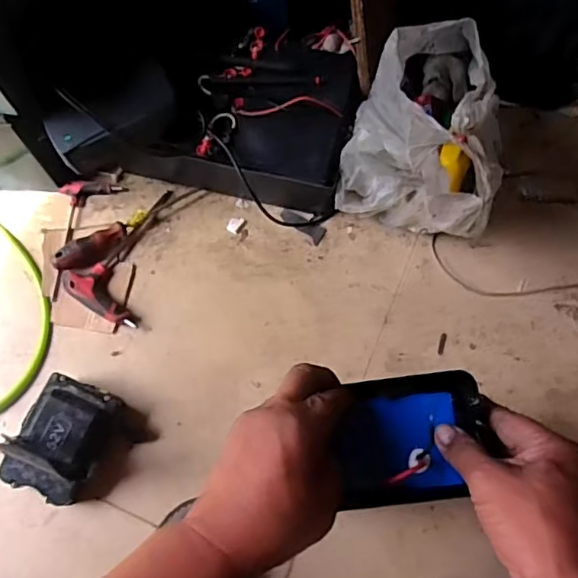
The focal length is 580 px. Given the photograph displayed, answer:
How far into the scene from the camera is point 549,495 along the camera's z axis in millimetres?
348

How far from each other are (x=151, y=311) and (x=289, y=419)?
46.3 centimetres

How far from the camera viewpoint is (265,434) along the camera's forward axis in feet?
1.214

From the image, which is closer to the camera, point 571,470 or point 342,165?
point 571,470

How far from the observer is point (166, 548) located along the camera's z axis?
1.097ft

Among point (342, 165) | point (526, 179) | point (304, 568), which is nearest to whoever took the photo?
point (304, 568)

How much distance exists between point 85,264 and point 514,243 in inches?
23.47

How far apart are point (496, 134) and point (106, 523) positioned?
0.683m

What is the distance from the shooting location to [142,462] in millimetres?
718

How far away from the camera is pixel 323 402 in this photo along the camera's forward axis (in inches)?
15.89

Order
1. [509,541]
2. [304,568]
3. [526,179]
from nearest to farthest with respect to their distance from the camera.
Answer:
1. [509,541]
2. [304,568]
3. [526,179]

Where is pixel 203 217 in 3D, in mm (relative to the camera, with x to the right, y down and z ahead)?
(-124, -104, 846)

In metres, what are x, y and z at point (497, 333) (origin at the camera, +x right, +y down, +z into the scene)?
(0.271, 0.058, 0.755)

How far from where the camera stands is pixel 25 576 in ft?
2.242

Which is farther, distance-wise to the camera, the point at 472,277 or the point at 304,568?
the point at 472,277

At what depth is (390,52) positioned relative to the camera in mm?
607

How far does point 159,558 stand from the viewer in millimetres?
329

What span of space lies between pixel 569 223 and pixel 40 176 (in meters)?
0.760

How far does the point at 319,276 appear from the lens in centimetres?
80.0

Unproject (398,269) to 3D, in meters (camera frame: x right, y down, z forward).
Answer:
(0.149, -0.027, 0.793)

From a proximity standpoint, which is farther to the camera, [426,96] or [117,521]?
[426,96]

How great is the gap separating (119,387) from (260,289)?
8.87 inches

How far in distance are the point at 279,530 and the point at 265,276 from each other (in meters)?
0.485
